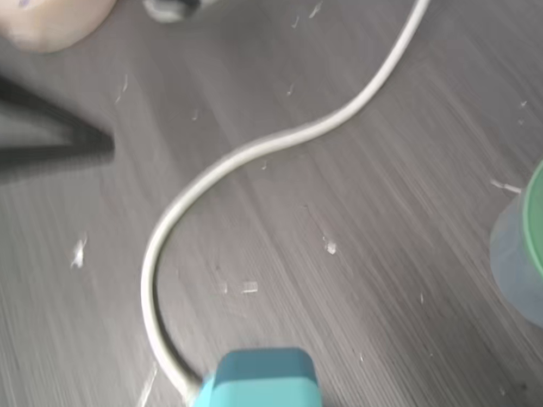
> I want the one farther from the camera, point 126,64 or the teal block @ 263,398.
Point 126,64
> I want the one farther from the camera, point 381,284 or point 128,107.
Point 128,107
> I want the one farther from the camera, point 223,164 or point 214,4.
Point 214,4
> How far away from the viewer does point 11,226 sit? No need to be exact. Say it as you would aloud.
Twenty-eight centimetres
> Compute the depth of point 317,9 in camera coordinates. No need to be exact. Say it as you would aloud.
Twenty-nine centimetres
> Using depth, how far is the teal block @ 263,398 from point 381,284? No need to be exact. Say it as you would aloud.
Sixteen centimetres
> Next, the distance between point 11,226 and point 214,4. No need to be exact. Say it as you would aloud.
Twenty-two centimetres
